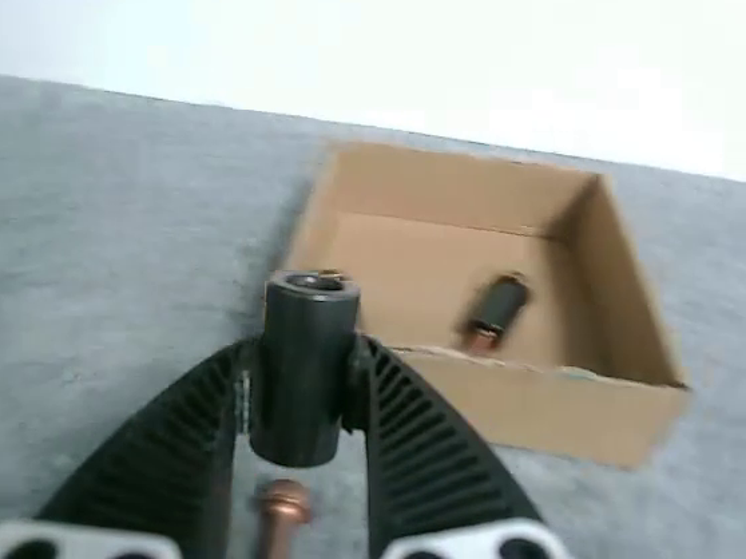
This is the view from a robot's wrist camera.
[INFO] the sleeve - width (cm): 2
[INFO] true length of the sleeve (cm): 4
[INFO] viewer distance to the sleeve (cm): 12
